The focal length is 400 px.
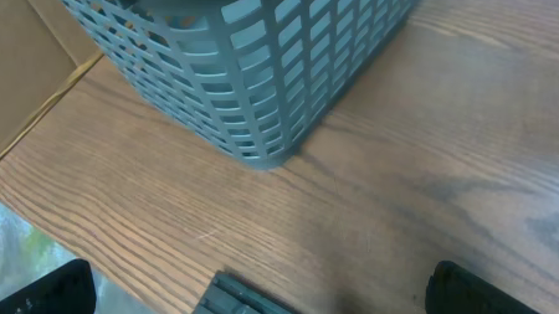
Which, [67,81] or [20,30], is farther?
[67,81]

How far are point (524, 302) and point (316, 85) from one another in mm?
252

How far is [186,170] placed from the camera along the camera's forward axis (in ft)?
1.513

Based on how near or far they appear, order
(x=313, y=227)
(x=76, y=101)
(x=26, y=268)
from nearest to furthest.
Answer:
(x=313, y=227) → (x=76, y=101) → (x=26, y=268)

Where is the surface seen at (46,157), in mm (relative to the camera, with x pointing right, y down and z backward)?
(-302, 0, -504)

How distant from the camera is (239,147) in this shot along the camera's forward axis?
0.381m

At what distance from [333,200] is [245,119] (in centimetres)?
14.2

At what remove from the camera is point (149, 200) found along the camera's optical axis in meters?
0.448

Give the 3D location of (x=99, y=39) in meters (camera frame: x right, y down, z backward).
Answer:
(-0.169, -0.111, -0.365)

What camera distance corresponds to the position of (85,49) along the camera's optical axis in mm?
559

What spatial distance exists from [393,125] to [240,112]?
0.206 meters

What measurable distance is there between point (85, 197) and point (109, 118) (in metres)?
0.115

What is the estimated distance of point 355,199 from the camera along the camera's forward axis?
413mm

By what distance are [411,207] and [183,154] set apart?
258 mm

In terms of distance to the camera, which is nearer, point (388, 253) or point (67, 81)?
point (388, 253)

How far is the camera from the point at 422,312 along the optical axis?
0.352m

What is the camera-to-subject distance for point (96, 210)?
452mm

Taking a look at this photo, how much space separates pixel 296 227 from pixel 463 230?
15.5 cm

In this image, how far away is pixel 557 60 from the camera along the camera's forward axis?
465mm

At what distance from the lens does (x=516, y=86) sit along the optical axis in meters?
0.455

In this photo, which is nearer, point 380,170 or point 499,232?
point 499,232

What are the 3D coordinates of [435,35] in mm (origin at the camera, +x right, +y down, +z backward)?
(195, -153, -510)

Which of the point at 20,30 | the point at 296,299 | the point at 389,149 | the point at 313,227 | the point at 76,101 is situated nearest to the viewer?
the point at 296,299
